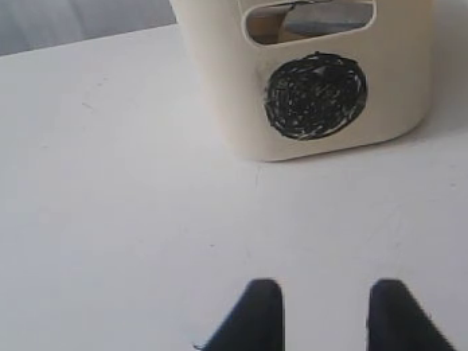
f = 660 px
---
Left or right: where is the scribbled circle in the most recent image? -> Right
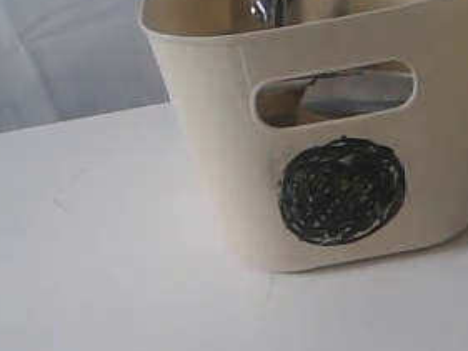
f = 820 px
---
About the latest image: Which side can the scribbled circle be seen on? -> Right
